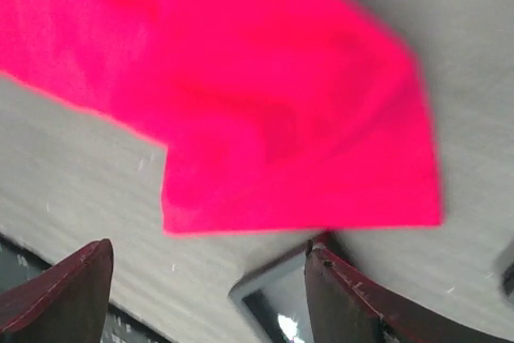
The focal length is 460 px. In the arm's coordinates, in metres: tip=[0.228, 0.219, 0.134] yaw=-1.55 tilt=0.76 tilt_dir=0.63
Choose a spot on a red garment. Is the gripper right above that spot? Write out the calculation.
Red garment: pixel (198, 39)
Where the gripper would land: (308, 182)
Error right in the picture: about -0.063 m
Error up in the picture: about 0.072 m
Picture right, in the arm's axes = (cos(yaw), sin(yaw)) = (cos(-1.55), sin(-1.55)) = (0.021, -1.000)
Picture up, in the arm's axes = (-sin(yaw), cos(yaw)) = (1.000, 0.021)
Move = error right * picture right + error up * picture up = -0.063 * (0.021, -1.000) + 0.072 * (1.000, 0.021) = (0.071, 0.065) m
New position = tip + move = (0.228, 0.219) + (0.071, 0.065) = (0.299, 0.284) m
Distance to move = sqrt(0.071^2 + 0.065^2) = 0.096 m
Lined up (within 0.02 m)? 0.096 >= 0.02, so no
